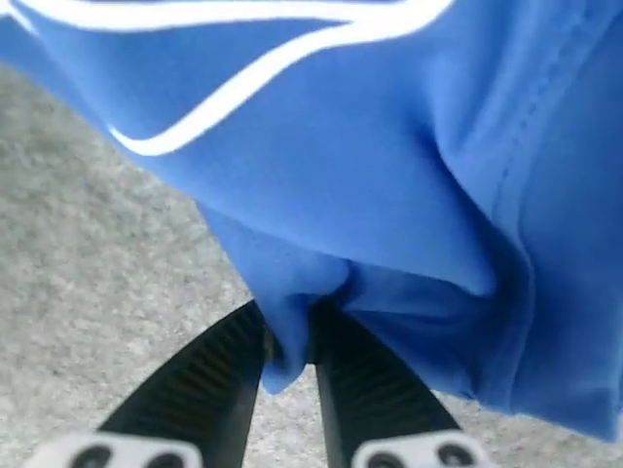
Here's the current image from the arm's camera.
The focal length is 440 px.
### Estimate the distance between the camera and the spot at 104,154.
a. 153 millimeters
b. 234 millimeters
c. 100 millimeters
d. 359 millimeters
c

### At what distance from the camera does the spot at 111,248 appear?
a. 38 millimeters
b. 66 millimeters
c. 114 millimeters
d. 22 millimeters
c

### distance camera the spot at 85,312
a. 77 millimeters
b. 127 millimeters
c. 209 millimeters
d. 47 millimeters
b

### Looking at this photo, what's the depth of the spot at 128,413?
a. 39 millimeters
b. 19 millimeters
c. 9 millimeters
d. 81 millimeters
d

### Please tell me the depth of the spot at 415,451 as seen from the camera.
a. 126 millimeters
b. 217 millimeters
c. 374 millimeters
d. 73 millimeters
d

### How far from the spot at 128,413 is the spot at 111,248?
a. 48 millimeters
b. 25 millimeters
a

